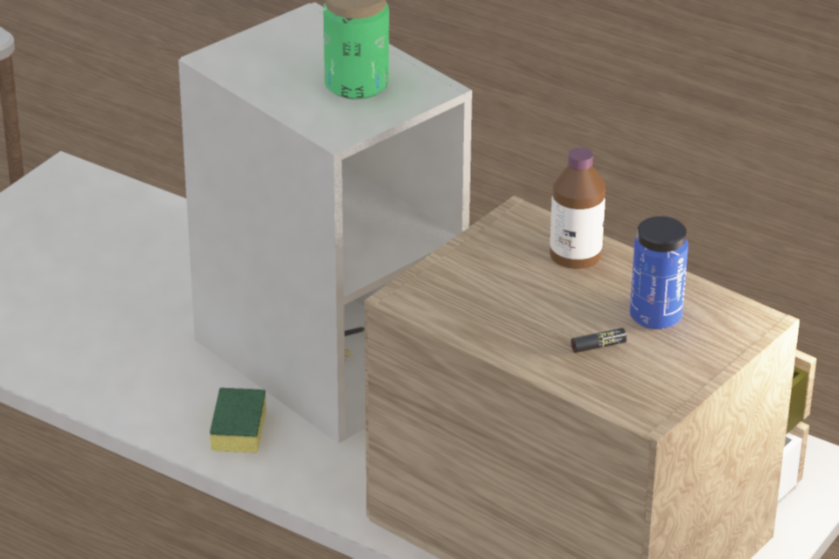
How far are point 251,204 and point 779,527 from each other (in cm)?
80.7

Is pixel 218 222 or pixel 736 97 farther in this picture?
pixel 736 97

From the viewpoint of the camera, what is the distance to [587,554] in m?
2.966

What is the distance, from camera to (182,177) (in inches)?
197.32

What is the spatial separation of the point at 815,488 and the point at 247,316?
799mm

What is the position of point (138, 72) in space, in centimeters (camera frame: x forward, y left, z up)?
(535.1, 60.5, 44.5)

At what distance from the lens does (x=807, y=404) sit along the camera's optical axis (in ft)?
10.441

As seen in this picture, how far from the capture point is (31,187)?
151.90 inches

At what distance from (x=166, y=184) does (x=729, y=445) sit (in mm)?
2237

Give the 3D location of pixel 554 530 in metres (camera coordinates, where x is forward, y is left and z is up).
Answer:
(2.986, -0.162, -0.302)

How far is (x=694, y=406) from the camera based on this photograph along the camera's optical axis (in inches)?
112.44

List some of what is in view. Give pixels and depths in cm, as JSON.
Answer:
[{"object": "sponge", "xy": [238, 420], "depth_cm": 333.1}, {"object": "battery", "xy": [599, 340], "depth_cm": 293.5}]

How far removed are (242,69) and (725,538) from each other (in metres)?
0.872

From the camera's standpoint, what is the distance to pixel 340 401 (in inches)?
130.25

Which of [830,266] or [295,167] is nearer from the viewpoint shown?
[295,167]

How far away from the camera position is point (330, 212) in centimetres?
313.8

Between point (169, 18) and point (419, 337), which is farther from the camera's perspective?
point (169, 18)

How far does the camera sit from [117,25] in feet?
18.108
